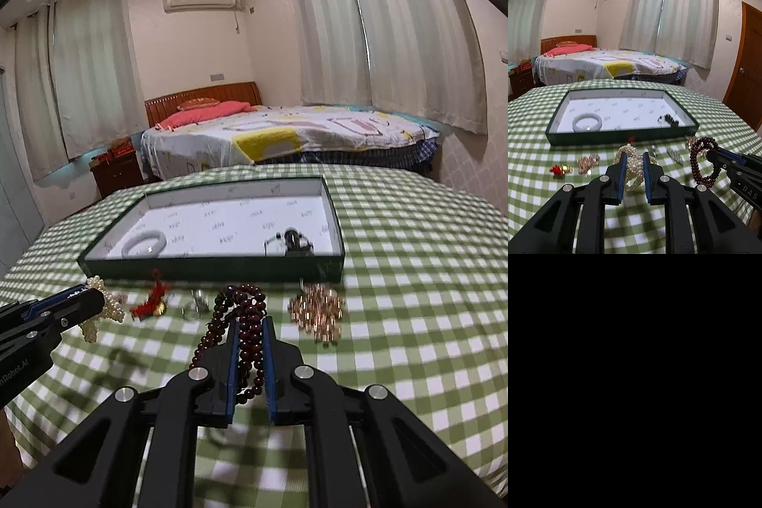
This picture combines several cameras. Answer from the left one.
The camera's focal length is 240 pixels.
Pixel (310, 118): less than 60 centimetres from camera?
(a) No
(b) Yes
a
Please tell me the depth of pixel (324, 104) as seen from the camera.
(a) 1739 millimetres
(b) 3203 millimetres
a
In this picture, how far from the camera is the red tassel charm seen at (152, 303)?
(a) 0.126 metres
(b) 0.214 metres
b
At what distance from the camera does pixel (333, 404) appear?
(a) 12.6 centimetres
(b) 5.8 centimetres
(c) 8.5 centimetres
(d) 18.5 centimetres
b
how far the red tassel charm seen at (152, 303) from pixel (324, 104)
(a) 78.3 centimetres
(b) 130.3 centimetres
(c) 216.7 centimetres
c
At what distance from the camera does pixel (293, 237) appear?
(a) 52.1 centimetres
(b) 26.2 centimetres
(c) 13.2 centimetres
b
